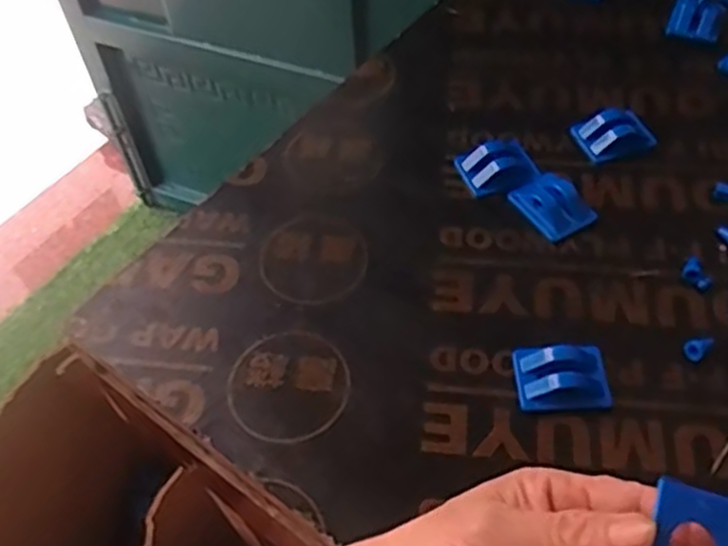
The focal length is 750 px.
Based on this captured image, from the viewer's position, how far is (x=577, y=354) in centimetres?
37.9

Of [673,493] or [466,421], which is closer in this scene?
[673,493]

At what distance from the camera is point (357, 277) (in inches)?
16.74

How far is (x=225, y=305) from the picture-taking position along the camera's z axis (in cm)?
41.6

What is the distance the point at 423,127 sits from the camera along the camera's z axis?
19.39 inches

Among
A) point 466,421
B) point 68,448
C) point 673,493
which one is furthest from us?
point 68,448

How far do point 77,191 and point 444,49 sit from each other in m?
1.336

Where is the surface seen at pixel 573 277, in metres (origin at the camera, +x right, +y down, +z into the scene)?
(0.117, 0.002, 0.419)

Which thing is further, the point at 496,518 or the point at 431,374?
the point at 431,374

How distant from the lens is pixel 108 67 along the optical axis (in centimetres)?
128.6

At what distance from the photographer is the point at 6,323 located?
4.649 feet

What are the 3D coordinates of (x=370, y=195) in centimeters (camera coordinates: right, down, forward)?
(0.4, -4.8, 46.2)

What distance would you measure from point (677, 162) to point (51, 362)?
672 millimetres

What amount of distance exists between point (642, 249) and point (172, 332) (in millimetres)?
268

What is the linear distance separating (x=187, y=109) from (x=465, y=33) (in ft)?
2.931

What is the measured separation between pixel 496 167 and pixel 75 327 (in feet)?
0.855

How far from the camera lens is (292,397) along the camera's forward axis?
382mm

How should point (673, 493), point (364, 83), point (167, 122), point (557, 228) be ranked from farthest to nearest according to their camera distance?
point (167, 122), point (364, 83), point (557, 228), point (673, 493)

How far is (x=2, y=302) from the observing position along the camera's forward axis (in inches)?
56.49

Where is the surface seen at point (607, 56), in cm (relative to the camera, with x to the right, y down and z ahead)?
(17.2, -15.3, 53.1)

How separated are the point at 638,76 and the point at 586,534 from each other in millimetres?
364

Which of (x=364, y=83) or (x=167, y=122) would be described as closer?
(x=364, y=83)

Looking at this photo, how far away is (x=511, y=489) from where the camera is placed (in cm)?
29.5
